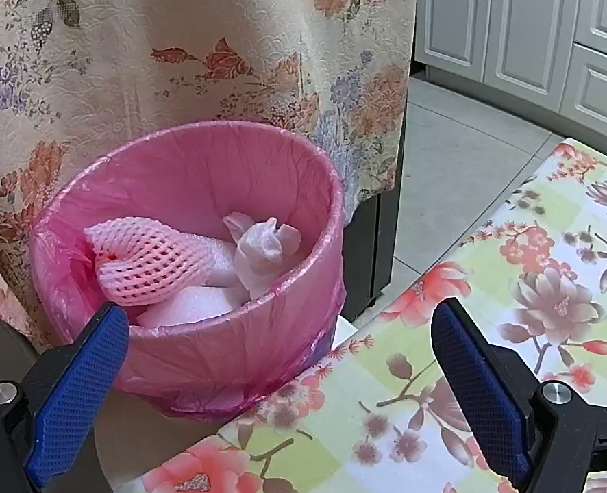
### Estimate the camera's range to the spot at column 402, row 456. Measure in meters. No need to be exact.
0.23 m

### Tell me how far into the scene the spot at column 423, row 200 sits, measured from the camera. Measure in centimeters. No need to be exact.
134 cm

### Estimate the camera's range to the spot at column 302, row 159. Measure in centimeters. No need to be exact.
35 cm

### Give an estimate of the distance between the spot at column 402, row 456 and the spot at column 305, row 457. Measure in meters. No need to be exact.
0.06 m

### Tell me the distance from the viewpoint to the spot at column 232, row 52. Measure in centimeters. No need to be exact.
36 cm

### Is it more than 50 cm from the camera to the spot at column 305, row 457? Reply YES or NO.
NO

